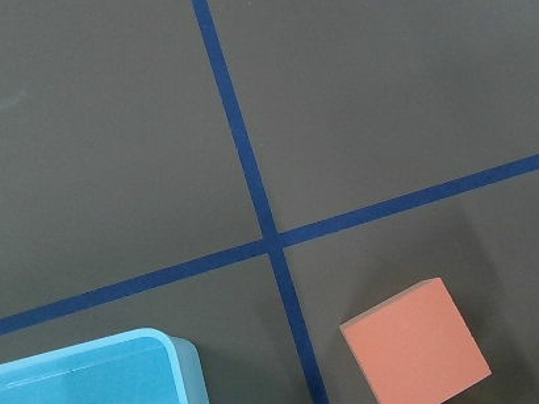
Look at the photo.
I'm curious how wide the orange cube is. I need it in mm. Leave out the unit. 62
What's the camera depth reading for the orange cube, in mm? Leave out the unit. 336
